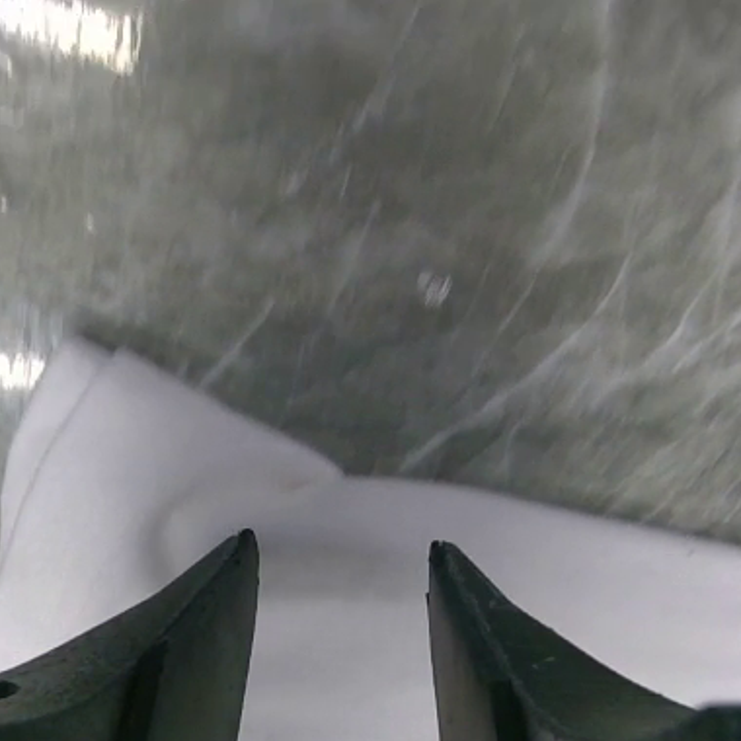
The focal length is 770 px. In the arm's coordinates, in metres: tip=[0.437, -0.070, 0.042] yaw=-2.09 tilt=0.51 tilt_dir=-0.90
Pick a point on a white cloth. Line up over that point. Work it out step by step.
White cloth: pixel (133, 470)
Where the gripper would land: (321, 493)
Offset right in the image ≈ -0.039 m
Offset up in the image ≈ 0.012 m
Image right, in the arm's axes = (cos(yaw), sin(yaw)) = (cos(-2.09), sin(-2.09)) = (-0.496, -0.868)
Image up, in the arm's axes = (-sin(yaw), cos(yaw)) = (0.868, -0.496)
Move = offset right · image right + offset up · image up = -0.039 · (-0.496, -0.868) + 0.012 · (0.868, -0.496) = (0.030, 0.028) m
Target = tip + move = (0.437, -0.070) + (0.030, 0.028) = (0.467, -0.042) m
Length of the move = √(0.030² + 0.028²) = 0.041 m
Lined up before the move (within 0.02 m)? 0.041 ≥ 0.02, so no
